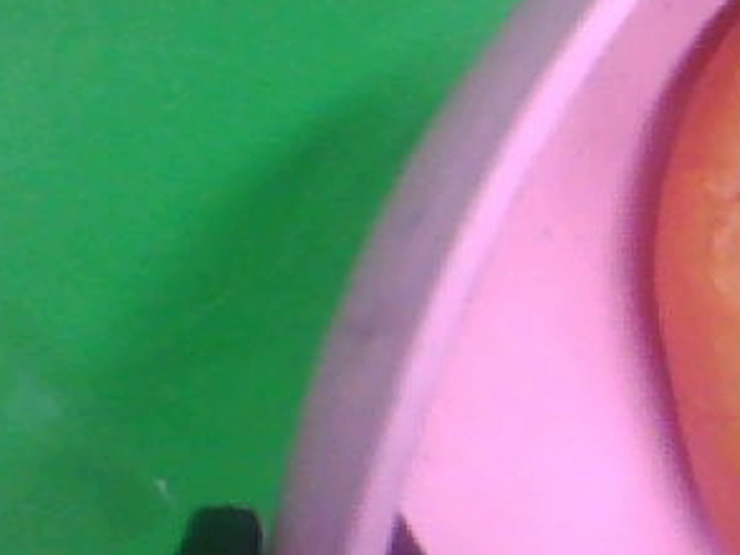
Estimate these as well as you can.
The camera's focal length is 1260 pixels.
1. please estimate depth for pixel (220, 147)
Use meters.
0.260
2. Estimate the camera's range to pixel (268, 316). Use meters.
0.269
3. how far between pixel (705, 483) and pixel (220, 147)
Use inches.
5.5
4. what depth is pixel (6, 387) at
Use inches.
9.4
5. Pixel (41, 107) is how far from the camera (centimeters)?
24.0
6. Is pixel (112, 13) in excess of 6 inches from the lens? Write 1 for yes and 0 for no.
1
